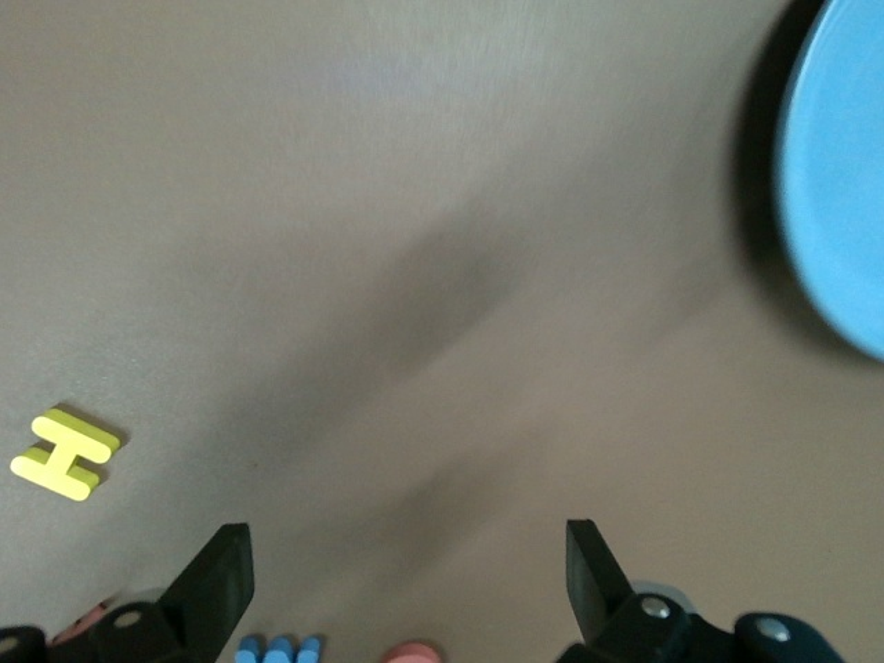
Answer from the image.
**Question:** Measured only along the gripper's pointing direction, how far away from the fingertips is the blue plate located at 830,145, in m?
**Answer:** 0.067

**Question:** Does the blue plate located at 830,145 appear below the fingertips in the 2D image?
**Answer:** no

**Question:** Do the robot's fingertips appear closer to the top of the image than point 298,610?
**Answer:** yes

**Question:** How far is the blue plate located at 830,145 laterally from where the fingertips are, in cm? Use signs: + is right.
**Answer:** 17.0

